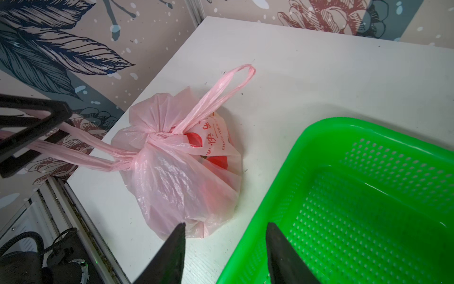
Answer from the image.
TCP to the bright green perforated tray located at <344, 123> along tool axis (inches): 5.9
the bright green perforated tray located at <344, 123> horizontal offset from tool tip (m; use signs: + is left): -0.166
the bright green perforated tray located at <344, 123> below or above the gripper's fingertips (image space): above
